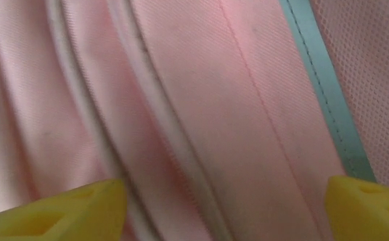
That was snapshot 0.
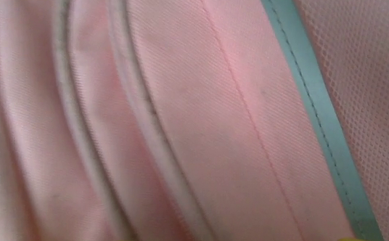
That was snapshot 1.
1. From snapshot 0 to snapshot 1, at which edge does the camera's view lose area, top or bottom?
bottom
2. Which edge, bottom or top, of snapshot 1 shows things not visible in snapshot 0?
top
